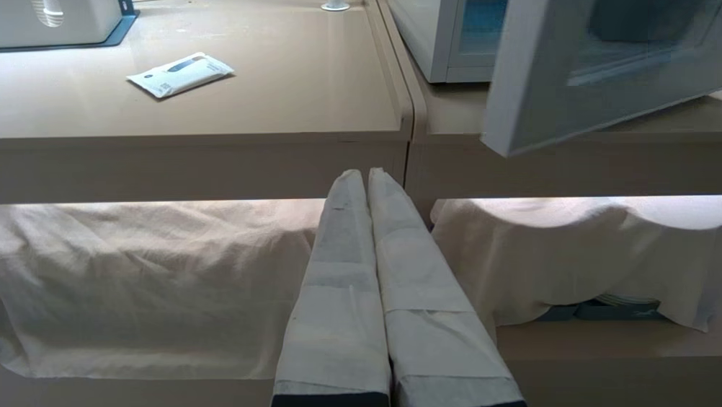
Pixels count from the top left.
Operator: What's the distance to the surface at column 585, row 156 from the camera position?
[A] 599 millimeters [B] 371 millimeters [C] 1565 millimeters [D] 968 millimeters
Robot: A
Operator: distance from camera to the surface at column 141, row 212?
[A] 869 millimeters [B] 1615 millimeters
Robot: A
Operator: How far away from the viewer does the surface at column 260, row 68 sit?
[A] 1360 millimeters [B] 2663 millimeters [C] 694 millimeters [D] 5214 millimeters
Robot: C
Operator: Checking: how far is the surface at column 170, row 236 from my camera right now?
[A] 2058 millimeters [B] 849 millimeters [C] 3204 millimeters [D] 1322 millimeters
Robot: B
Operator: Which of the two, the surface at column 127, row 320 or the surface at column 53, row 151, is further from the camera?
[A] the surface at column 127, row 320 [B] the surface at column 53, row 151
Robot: A
